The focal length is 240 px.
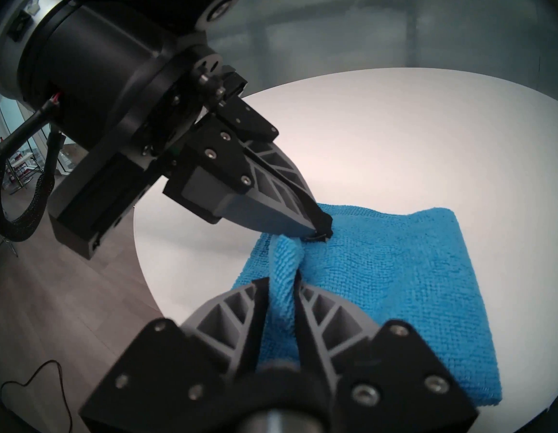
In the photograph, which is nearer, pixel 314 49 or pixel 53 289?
pixel 314 49

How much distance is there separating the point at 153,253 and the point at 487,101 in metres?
0.563

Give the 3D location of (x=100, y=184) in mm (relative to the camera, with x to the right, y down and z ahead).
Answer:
(-59, -10, 71)

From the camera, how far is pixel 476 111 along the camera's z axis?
1.037 ft

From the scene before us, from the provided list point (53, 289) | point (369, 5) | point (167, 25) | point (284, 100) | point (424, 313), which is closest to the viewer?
point (167, 25)

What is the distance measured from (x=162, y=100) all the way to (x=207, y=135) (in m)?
0.023

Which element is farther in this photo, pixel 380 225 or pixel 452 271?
pixel 380 225

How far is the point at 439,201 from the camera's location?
6.99 inches

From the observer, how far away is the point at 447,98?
0.376 metres

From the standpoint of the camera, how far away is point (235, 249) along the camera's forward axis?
0.574 ft

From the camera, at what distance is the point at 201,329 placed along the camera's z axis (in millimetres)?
74

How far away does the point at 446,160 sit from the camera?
221 mm

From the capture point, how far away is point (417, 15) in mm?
619

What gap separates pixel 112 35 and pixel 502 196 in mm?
271

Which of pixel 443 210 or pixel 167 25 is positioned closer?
pixel 167 25

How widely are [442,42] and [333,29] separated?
1.247 ft

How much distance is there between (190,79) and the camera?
8.8 centimetres

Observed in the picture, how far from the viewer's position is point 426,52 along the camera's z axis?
2.252ft

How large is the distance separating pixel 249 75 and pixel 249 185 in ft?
3.626

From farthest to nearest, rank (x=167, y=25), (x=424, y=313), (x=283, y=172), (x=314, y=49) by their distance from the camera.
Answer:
(x=314, y=49)
(x=283, y=172)
(x=424, y=313)
(x=167, y=25)

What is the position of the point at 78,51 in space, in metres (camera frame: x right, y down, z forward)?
(-0.076, -0.063, 0.068)

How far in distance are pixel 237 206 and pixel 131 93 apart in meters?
0.063

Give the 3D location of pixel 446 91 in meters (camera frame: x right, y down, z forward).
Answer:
(0.331, -0.245, 0.408)
